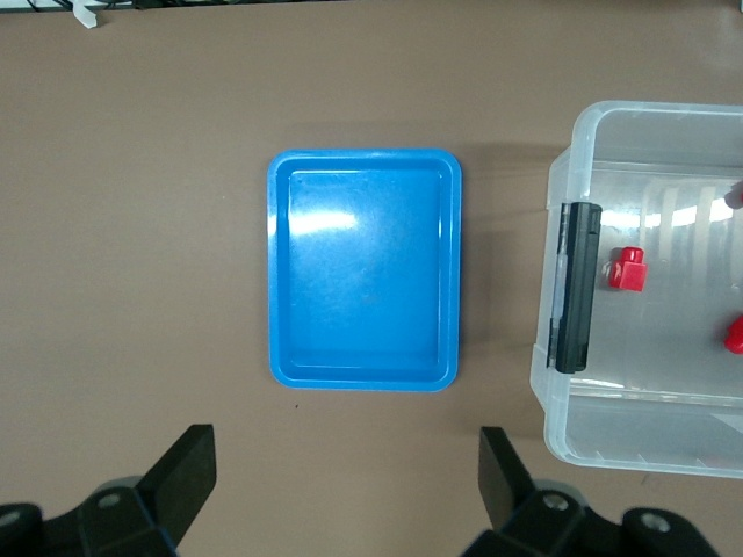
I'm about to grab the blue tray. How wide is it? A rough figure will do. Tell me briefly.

Looks like 10 inches.

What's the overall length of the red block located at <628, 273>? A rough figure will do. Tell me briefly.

Around 2 inches long.

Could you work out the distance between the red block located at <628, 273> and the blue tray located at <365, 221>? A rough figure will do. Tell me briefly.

Approximately 14 inches.

